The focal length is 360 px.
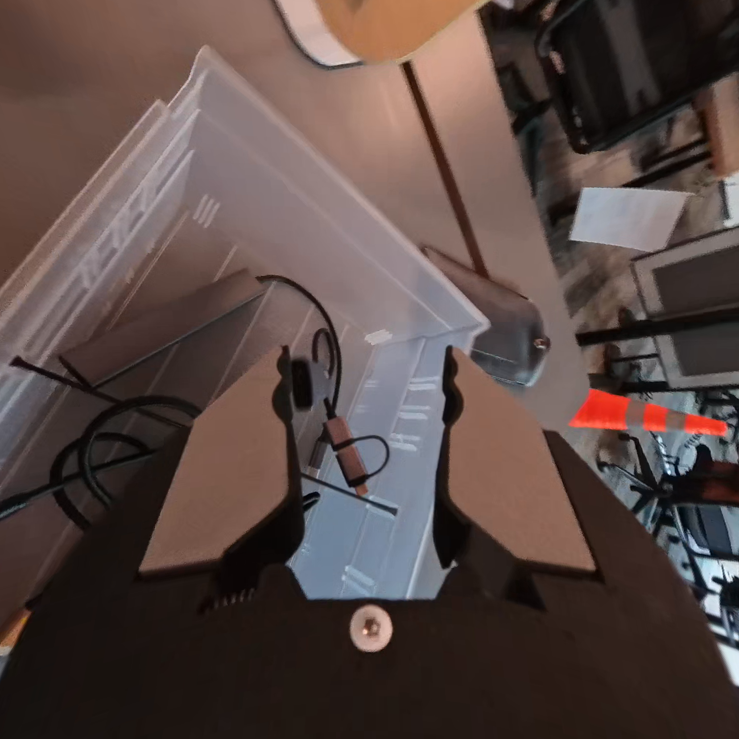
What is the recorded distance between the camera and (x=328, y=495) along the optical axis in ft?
0.910

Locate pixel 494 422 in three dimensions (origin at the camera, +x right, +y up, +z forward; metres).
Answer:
(0.033, -0.014, 0.093)

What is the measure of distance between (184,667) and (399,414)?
0.228 m

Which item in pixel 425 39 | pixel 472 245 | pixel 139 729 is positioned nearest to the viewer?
pixel 139 729

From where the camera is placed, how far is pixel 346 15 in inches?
9.05

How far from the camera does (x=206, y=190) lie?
0.222 meters

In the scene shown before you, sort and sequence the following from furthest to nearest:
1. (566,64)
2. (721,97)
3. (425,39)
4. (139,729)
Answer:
1. (721,97)
2. (566,64)
3. (425,39)
4. (139,729)

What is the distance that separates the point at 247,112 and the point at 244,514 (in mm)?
181

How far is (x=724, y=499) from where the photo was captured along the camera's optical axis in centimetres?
180.2

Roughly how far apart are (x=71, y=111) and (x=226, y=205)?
0.094 m

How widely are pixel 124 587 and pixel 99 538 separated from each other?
0.013 metres

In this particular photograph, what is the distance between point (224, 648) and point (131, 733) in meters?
0.011

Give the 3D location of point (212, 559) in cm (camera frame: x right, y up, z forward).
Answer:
(-2.7, -3.3, 6.1)

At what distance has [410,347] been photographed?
0.977ft

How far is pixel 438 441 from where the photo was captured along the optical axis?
0.231 m

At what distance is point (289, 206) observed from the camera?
0.710 ft

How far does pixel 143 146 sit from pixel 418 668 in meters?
0.182

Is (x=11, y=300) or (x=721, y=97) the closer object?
(x=11, y=300)

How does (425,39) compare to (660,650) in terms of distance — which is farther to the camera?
(425,39)

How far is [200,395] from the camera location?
0.234m

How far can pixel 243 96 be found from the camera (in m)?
0.165

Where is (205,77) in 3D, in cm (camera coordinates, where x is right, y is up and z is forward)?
(-7.0, 12.5, 16.0)

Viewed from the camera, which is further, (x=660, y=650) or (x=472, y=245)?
(x=472, y=245)
